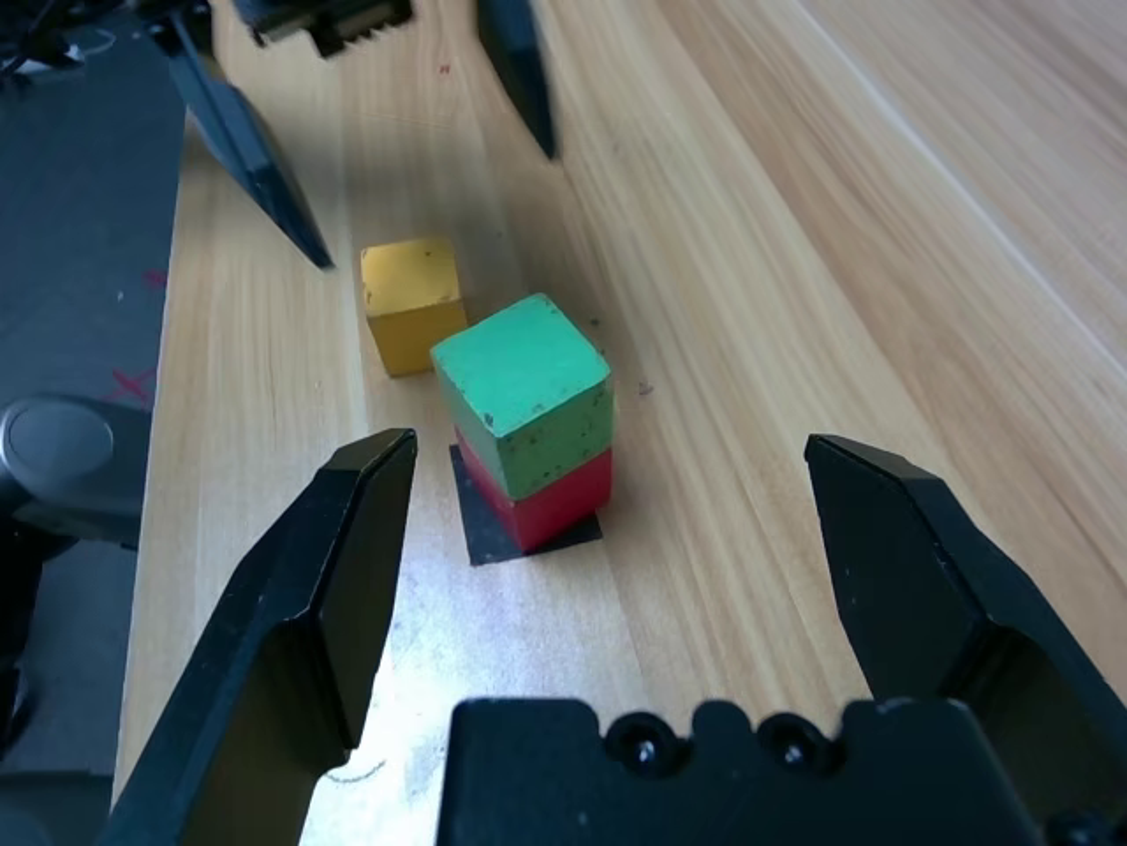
Input: For moving the red block at x=557, y=506 to the yellow block at x=412, y=298, state the direction in the image: up or down.
Output: up
Input: Do you think the yellow block at x=412, y=298 is too wide for the gripper fingers if they open to 16 mm?
Output: yes
